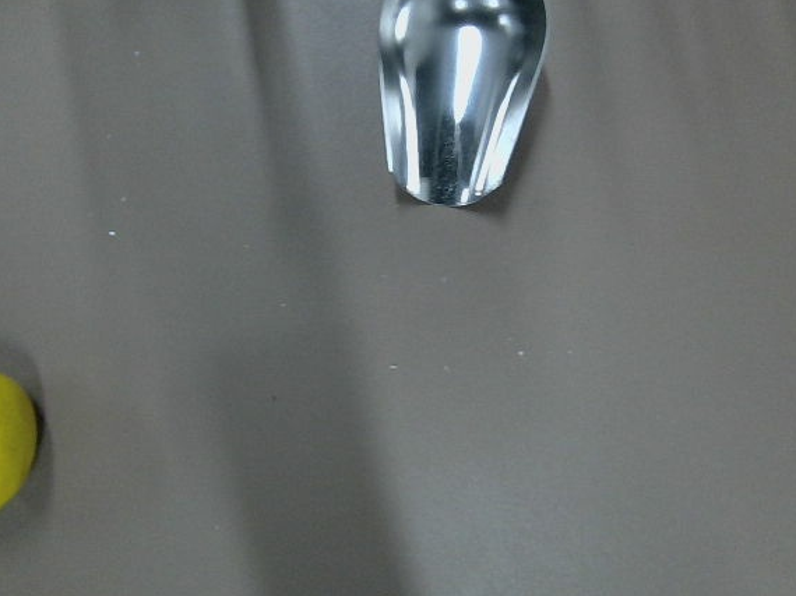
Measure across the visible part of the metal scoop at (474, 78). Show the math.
True size ≈ 9.1 cm
Endpoints: (381, 78), (535, 78)
Size in the image = 535 - 381 = 154 px
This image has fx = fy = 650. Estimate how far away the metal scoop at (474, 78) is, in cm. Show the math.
Distance from the camera = focal length * true size / size in the image = 650 * 9.1 / 154 = 38.4 cm
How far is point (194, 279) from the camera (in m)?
0.41
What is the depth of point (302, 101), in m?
0.41
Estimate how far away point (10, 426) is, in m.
0.38
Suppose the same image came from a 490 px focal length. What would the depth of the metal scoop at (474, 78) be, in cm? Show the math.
Distance from the camera = focal length * true size / size in the image = 490 * 9.1 / 154 = 29.0 cm
